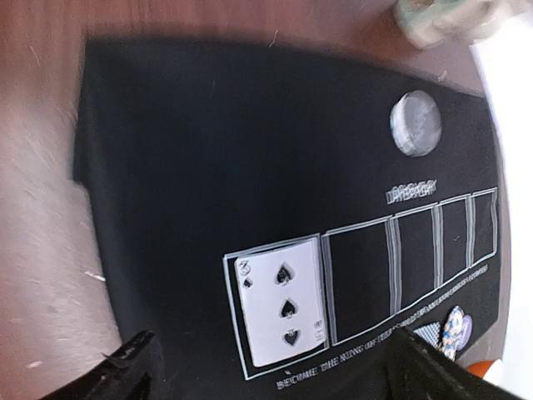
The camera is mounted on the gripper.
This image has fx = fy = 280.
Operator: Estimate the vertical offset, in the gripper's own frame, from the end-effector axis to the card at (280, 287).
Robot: 0.04 m down.
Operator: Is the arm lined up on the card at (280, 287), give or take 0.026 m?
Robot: nope
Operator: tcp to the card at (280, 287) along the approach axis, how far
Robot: 0.08 m forward.
